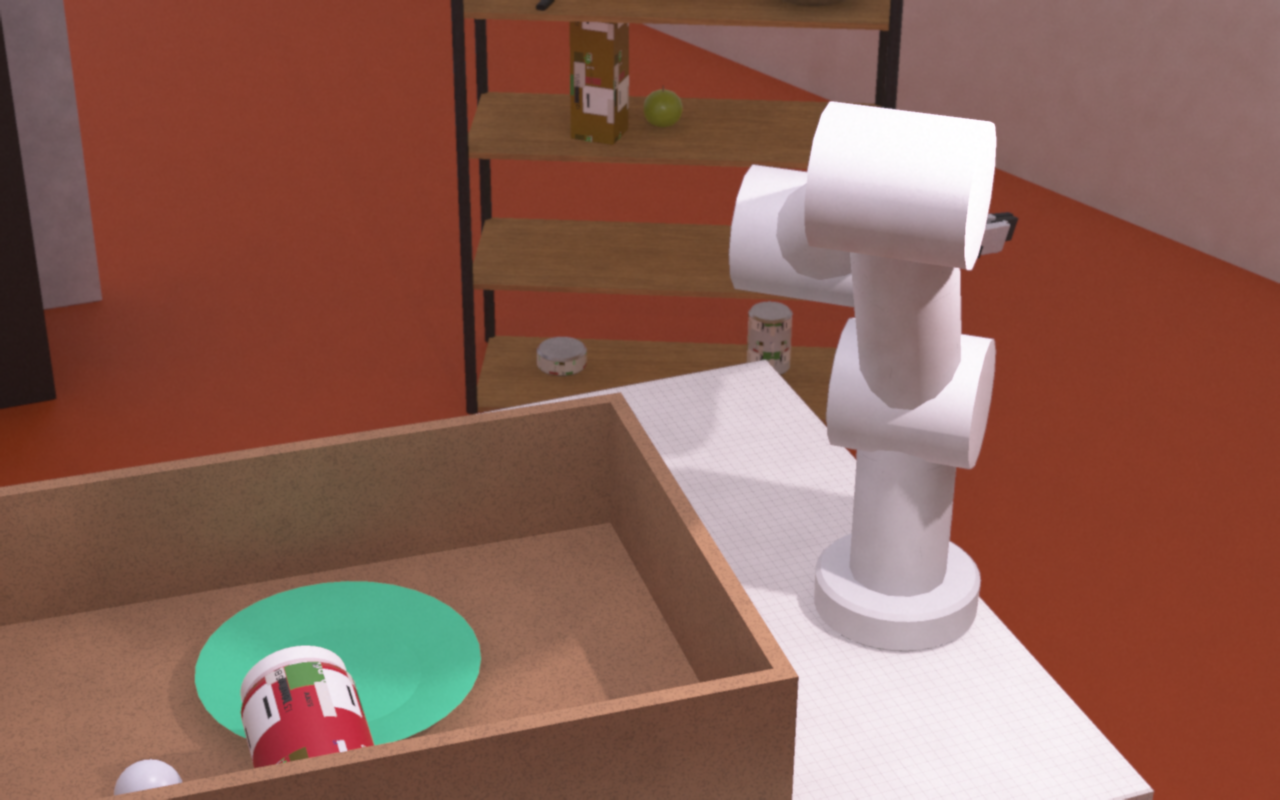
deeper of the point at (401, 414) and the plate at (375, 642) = point at (401, 414)
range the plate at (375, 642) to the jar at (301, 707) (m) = 0.21
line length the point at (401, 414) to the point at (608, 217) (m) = 0.84
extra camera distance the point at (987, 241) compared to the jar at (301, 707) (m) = 0.36
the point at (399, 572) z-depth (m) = 1.79
